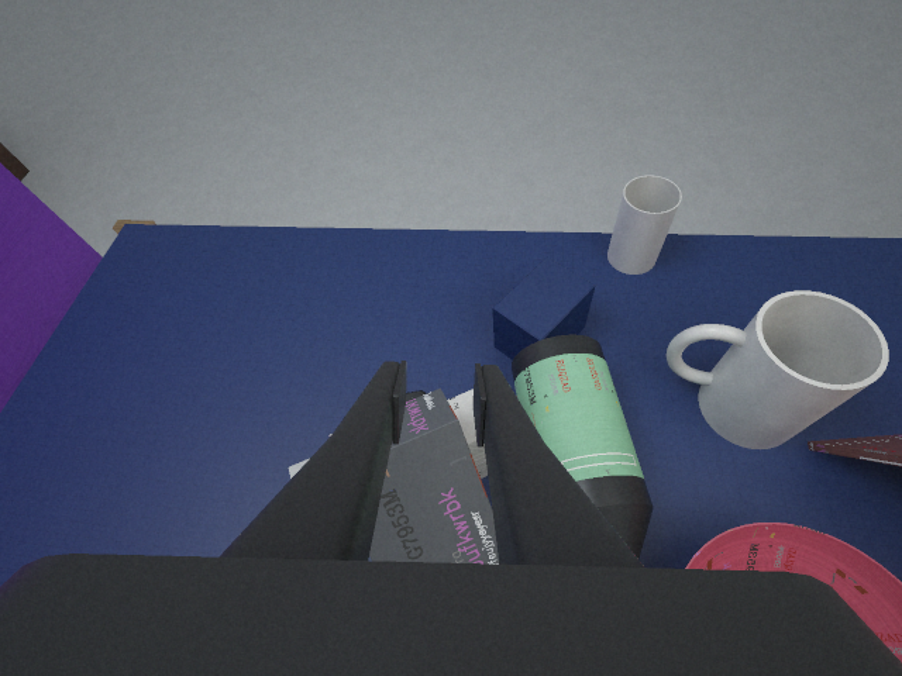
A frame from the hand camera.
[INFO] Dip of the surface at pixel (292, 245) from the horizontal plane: 0 deg
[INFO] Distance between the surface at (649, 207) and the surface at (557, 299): 14 cm
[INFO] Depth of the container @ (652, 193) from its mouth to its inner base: 7 cm
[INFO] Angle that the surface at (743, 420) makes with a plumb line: 0 deg
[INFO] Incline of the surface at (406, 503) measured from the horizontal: 51 deg
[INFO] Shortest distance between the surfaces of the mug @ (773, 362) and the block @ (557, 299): 7 cm
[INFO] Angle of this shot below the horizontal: 58 deg
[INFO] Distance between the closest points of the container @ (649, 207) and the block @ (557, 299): 7 cm
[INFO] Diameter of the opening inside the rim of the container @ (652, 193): 4 cm
